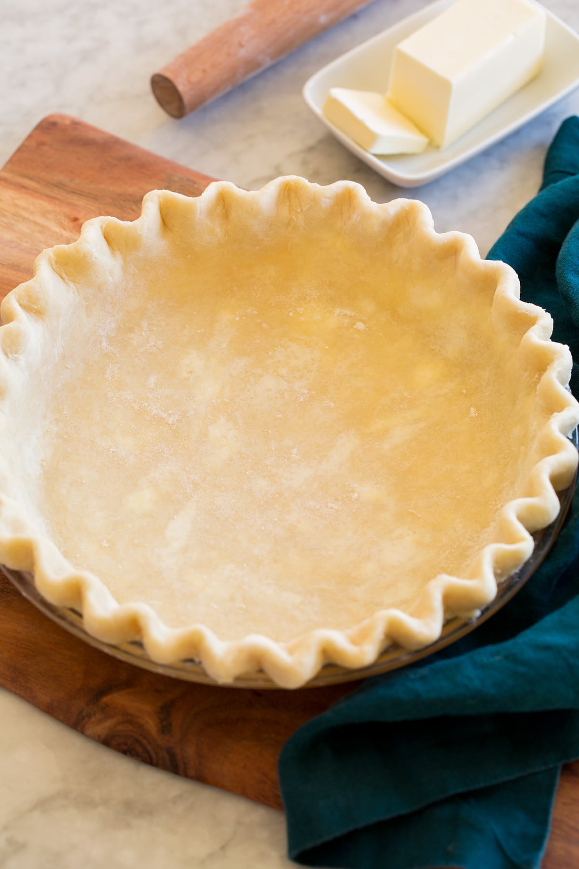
Length of the butter pat located at [372, 121] (longest side)? Tell me briefly. Answer: Probably 1.9in.
How far is the butter pat located at [372, 121] from me, looking through this camera? Tell me briefly. Answer: About 25.1in from the camera.
